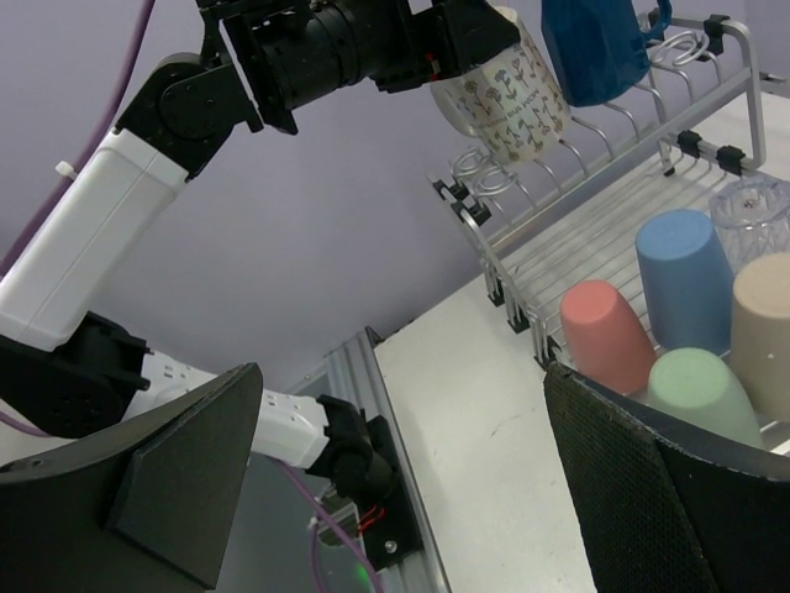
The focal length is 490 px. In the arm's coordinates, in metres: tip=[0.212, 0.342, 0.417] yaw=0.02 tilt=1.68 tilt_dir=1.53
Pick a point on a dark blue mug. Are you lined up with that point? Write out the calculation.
Dark blue mug: at (596, 42)
Going straight down, the gripper lands: below the image
Offset right in the image ≈ 0.143 m
Offset up in the image ≈ 0.375 m
Image right, in the arm's axes = (cos(yaw), sin(yaw)) = (cos(0.02), sin(0.02)) = (1.000, 0.020)
Image up, in the arm's axes = (-sin(yaw), cos(yaw)) = (-0.020, 1.000)
Move = offset right × image right + offset up × image up = 0.143 × (1.000, 0.020) + 0.375 × (-0.020, 1.000) = (0.135, 0.378) m
Goal = tip + move = (0.212, 0.342) + (0.135, 0.378) = (0.347, 0.720) m
Length of the move = √(0.135² + 0.378²) = 0.401 m
Lined up (within 0.02 m)? 0.401 ≥ 0.02, so no
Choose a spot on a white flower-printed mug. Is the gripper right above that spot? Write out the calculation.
White flower-printed mug: at (511, 104)
Going straight down, the gripper lands: below the image
Offset right in the image ≈ 0.056 m
Offset up in the image ≈ 0.330 m
Image right, in the arm's axes = (cos(yaw), sin(yaw)) = (cos(0.02), sin(0.02)) = (1.000, 0.020)
Image up, in the arm's axes = (-sin(yaw), cos(yaw)) = (-0.020, 1.000)
Move = offset right × image right + offset up × image up = 0.056 × (1.000, 0.020) + 0.330 × (-0.020, 1.000) = (0.049, 0.331) m
Goal = tip + move = (0.212, 0.342) + (0.049, 0.331) = (0.261, 0.673) m
Length of the move = √(0.049² + 0.331²) = 0.335 m
Lined up (within 0.02 m)? 0.335 ≥ 0.02, so no
